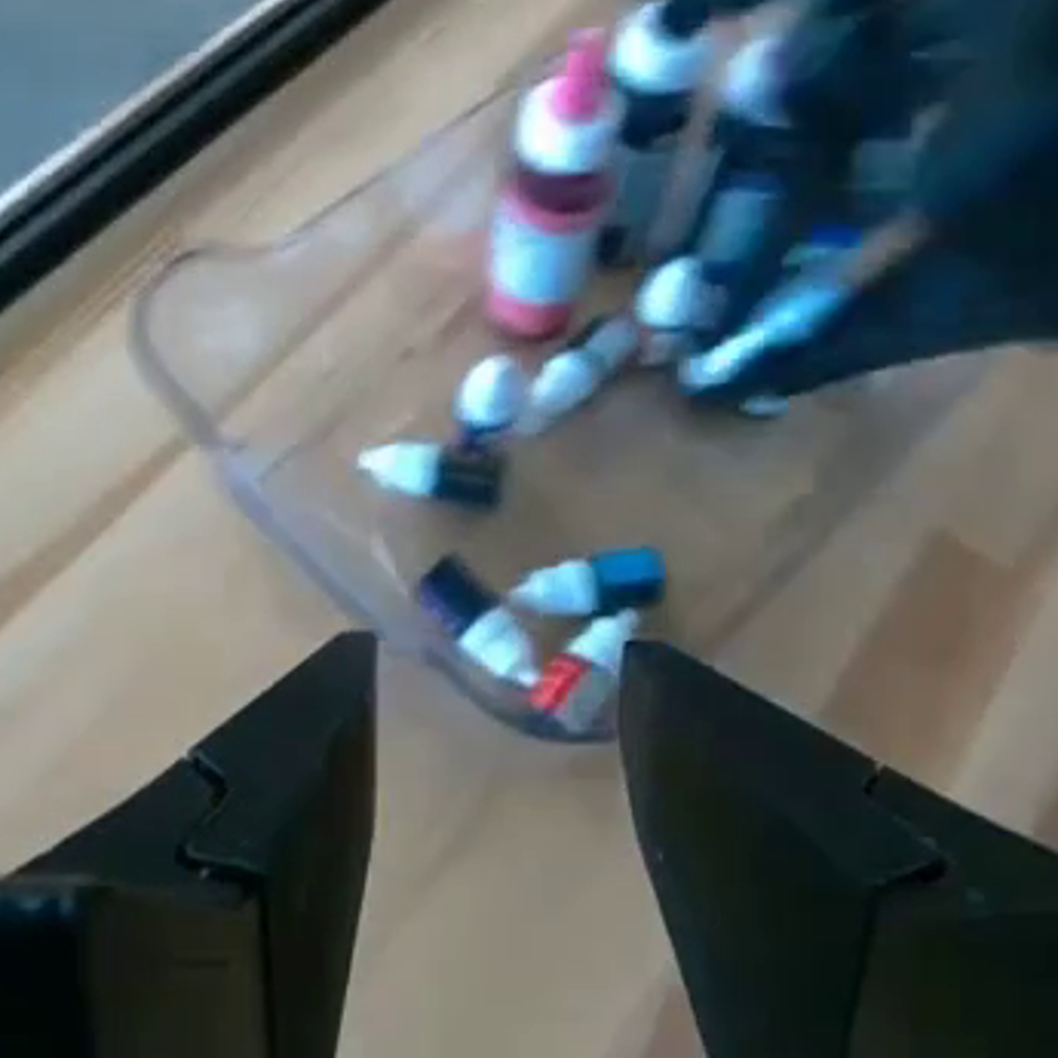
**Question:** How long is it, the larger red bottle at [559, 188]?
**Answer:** 10.9 centimeters

